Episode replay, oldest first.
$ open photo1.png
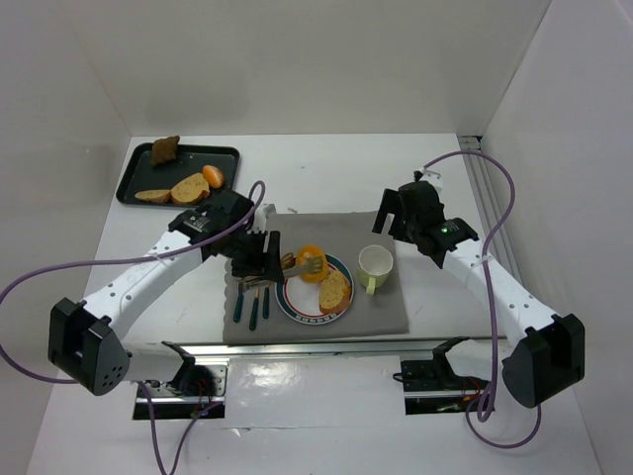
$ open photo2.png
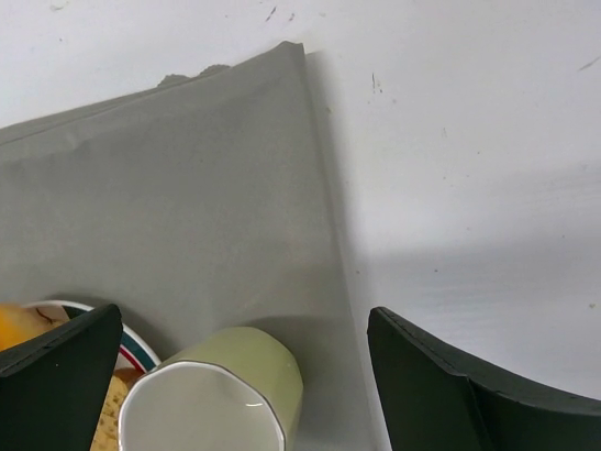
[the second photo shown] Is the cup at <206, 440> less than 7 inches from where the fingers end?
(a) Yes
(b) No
a
